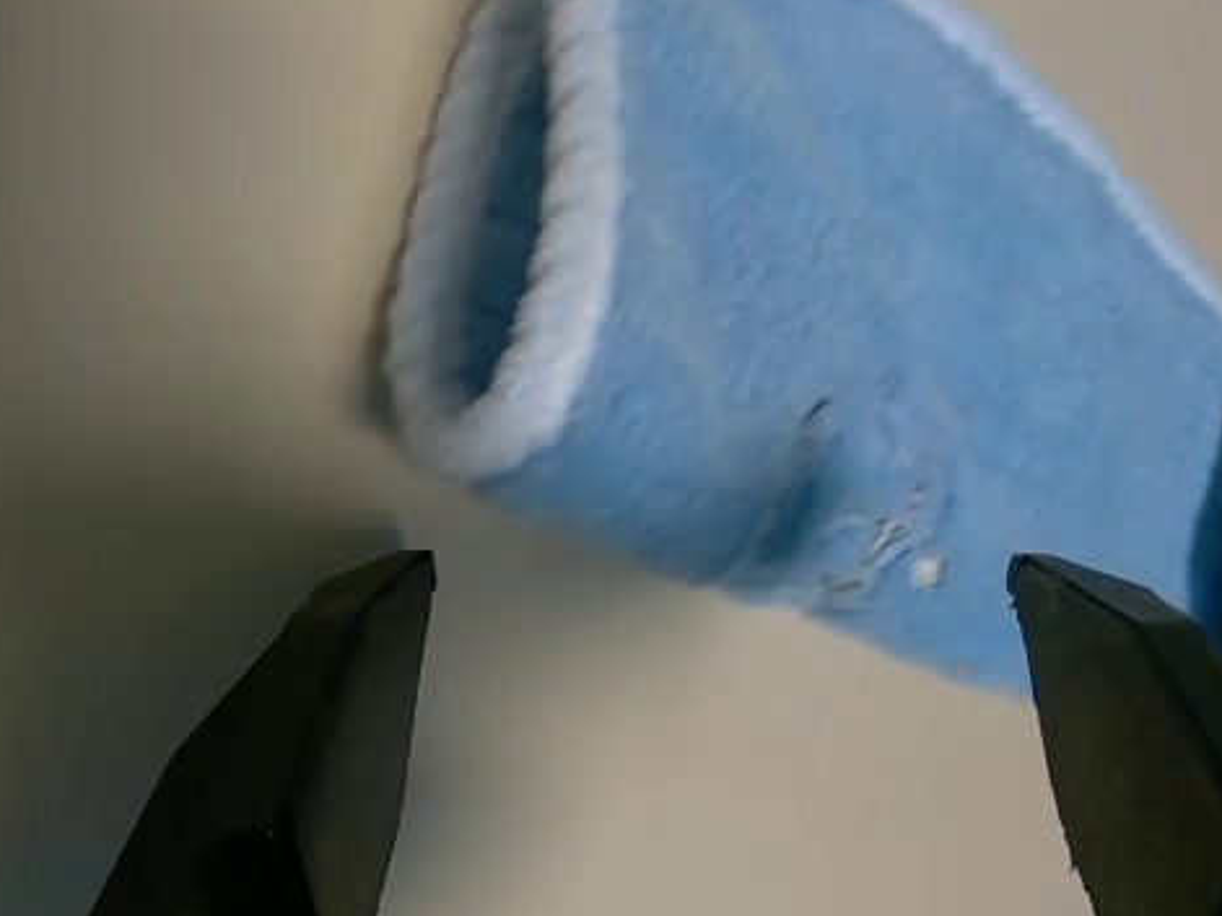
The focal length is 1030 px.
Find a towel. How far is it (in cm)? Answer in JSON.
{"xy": [784, 299], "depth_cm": 14.9}
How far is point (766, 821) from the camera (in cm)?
17.0
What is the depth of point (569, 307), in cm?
11.6
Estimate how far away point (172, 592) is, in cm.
11.8
